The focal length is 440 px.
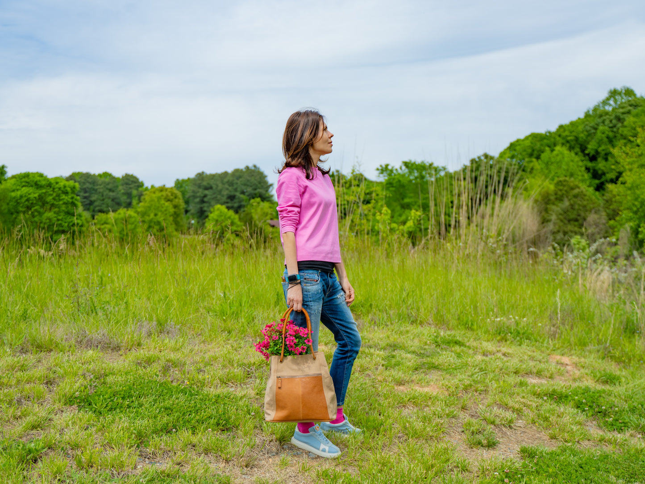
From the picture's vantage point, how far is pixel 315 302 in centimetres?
220

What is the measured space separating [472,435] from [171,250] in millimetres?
4292

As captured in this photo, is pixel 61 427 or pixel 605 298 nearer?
pixel 61 427

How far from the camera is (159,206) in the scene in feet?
86.7

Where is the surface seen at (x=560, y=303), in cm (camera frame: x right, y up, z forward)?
(300, -78, 555)

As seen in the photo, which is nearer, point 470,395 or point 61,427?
point 61,427

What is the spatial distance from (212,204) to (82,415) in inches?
1649

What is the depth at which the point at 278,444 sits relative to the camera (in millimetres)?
2494

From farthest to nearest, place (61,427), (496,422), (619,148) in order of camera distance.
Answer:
(619,148)
(496,422)
(61,427)

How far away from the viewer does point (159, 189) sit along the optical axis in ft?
139

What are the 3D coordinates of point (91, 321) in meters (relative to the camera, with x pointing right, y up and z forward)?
(-2.06, -0.71, 3.92)

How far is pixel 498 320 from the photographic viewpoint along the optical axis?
197 inches

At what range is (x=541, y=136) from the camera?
3956 cm

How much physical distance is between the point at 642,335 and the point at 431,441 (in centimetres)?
370

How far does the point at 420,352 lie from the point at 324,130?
266cm

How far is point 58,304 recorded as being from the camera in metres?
4.26

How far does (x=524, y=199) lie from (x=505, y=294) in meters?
6.62

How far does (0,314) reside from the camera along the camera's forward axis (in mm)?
3898

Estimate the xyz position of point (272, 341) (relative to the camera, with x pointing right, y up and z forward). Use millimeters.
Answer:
(-249, -491, 2176)

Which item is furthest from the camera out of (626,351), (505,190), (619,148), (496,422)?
(619,148)

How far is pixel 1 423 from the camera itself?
8.08 ft

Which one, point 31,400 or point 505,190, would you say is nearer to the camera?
point 31,400

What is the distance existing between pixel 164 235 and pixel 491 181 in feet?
17.9
